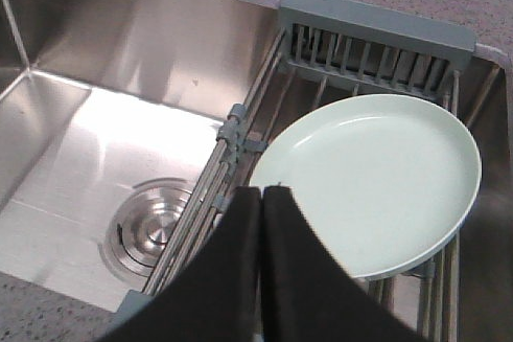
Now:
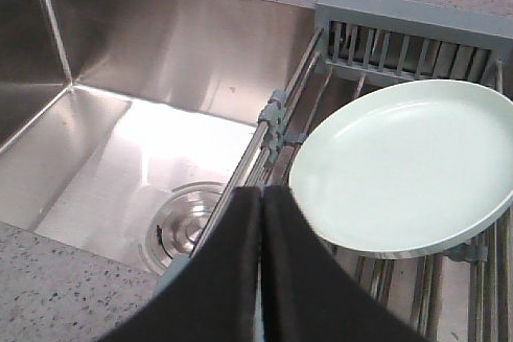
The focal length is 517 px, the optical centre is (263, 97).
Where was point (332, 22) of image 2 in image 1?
[295, 25]
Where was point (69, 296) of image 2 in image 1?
[21, 335]
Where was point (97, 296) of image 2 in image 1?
[50, 335]
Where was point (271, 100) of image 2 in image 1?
[229, 116]
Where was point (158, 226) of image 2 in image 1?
[119, 225]
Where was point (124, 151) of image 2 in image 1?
[84, 143]
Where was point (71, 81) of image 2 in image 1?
[28, 66]
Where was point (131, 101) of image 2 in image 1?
[90, 90]
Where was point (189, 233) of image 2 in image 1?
[150, 232]
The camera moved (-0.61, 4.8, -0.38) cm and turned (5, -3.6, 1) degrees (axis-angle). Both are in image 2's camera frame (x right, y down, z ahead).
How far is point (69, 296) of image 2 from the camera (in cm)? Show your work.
Match in image 1: (21, 335)
Lens distortion: small
Corrected for the turn = (21, 335) rotated by (-5, 3.6, -1) degrees = (54, 389)
Disparity in y = 389 - 296 = 93 px
Pixels from centre = 389 - 97 = 292 px
Depth = (focal length · move down - pixels from centre · move ahead) / disparity = (517 · 4.8 - 292 · (-0.38)) / 93 = (2481.6 - (-110.96)) / 93 = 2592.56 / 93 = 27.9 cm
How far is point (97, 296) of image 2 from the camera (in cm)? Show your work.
Match in image 1: (50, 335)
Lens distortion: small
Corrected for the turn = (50, 335) rotated by (-5, 3.6, -1) degrees = (83, 389)
Disparity in y = 389 - 296 = 93 px
Pixels from centre = 389 - 97 = 292 px
Depth = (focal length · move down - pixels from centre · move ahead) / disparity = (517 · 4.8 - 292 · (-0.38)) / 93 = (2481.6 - (-110.96)) / 93 = 2592.56 / 93 = 27.9 cm
